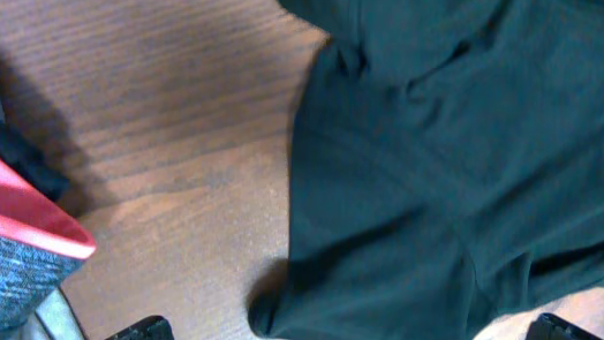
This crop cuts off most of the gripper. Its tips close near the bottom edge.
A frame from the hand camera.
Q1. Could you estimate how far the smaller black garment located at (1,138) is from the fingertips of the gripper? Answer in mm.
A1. 196 mm.

